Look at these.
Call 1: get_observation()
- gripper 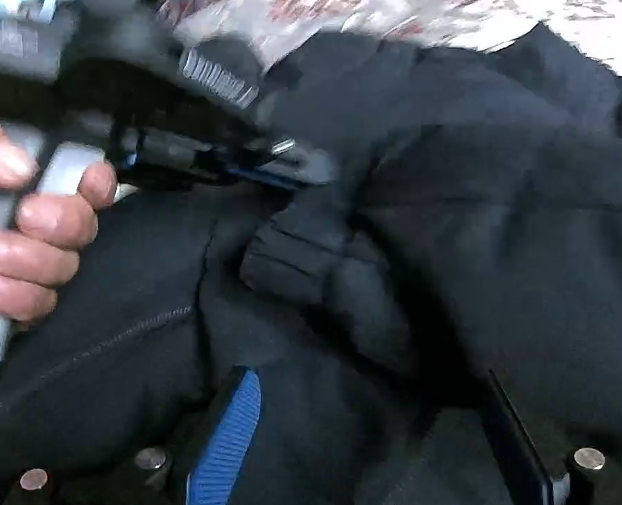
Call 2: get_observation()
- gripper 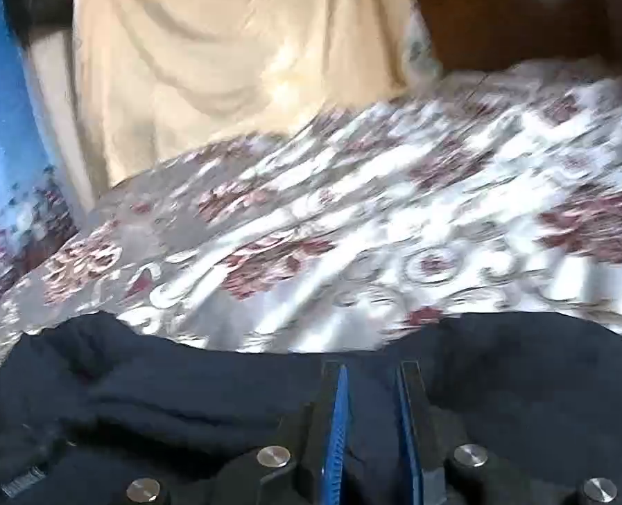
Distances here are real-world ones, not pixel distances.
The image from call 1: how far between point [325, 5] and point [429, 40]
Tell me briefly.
The distance from point [325, 5] to point [429, 40] is 19.6 centimeters.

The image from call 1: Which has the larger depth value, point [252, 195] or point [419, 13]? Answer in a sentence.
As for point [252, 195] and point [419, 13], the farther away is point [419, 13].

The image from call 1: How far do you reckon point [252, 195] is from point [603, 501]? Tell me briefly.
The Euclidean distance from point [252, 195] to point [603, 501] measures 21.7 centimeters.

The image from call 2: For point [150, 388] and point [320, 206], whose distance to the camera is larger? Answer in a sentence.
Of point [150, 388] and point [320, 206], the one with the larger depth is point [320, 206].

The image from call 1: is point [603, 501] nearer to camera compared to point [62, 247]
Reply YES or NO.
YES

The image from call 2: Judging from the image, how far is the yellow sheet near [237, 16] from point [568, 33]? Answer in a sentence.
distance from the yellow sheet near [237, 16] to point [568, 33] is roughly 111.4 centimeters

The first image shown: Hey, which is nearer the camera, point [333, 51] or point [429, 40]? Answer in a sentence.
For point [333, 51] versus point [429, 40], closer to the camera is point [333, 51].

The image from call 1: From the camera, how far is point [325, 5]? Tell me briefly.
Along the camera's viewing axis, point [325, 5] is 55.0 centimeters out.

